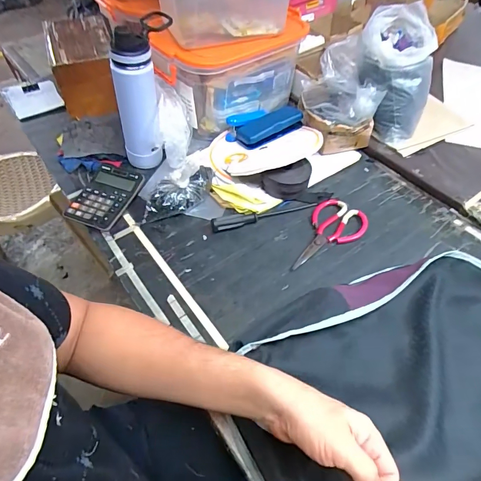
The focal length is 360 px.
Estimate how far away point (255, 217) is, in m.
0.68
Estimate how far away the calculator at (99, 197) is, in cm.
70.8
